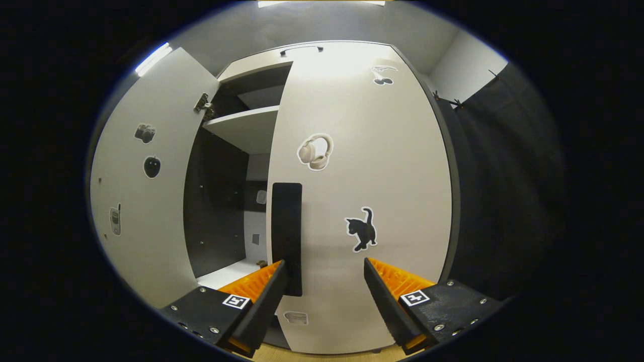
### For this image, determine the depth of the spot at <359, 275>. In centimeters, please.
16.4 centimeters

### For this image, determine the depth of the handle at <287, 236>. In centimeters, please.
15.7 centimeters

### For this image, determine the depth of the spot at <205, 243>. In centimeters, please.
31.2 centimeters

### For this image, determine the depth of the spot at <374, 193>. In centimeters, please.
18.2 centimeters

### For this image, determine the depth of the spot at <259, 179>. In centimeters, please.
55.3 centimeters

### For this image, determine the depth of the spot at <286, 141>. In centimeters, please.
20.6 centimeters

